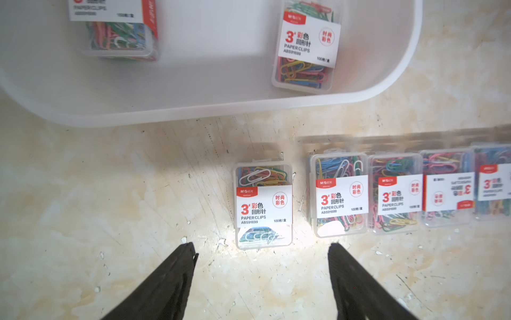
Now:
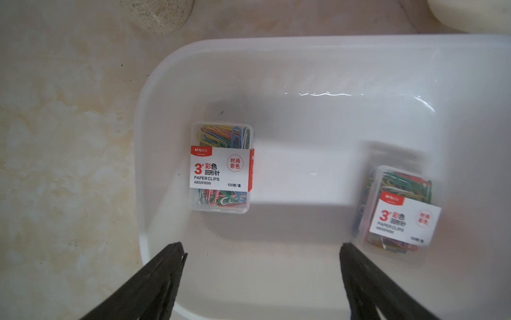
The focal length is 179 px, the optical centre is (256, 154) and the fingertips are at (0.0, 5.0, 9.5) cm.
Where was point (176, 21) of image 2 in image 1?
out of view
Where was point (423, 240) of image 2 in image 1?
[329, 59]
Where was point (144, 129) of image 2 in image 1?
out of view
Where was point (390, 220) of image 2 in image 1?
[296, 41]
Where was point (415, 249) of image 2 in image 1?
[325, 78]
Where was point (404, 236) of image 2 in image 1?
[311, 57]
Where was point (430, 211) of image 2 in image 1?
[331, 28]
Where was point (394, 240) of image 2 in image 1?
[303, 66]
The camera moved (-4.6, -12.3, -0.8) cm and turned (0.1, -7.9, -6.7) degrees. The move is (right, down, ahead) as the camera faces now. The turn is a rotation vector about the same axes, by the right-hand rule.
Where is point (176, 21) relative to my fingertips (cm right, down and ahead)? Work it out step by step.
Same point in image 1: out of view, so can't triangulate
Depth ≈ 15.2 cm
Right of the camera ≈ -6.9 cm
Down from the camera ≈ -10.6 cm
Offset = (right, down, depth) − fingertips = (-6.9, -10.6, 15.2) − (0.0, 5.0, 9.5) = (-6.9, -15.6, 5.7) cm
Would the fingertips close on that exact spot? no
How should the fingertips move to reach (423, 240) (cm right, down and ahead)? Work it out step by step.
Same point in image 1: (329, 59)
Lens distortion: small
Corrected for the turn = (329, 59) rotated by (-0.1, 7.9, 6.7) degrees = (371, 64)
Parallax in y = 64 − 240 = -176 px
Pixels from centre = 64 − 154 = -90 px
Depth = (focal length × move down − pixels from centre × move ahead) ÷ parallax = (179 × (-12.3) − (-90) × (-0.8)) ÷ (-176) = (-2201.7 − 72) ÷ (-176) = -2273.7 ÷ (-176) = 12.9 cm
Right of the camera ≈ 12.1 cm
Down from the camera ≈ 5.8 cm
Offset = (right, down, depth) − fingertips = (12.1, 5.8, 12.9) − (0.0, 5.0, 9.5) = (12.1, 0.8, 3.4) cm
Would the fingertips close on that exact spot? no
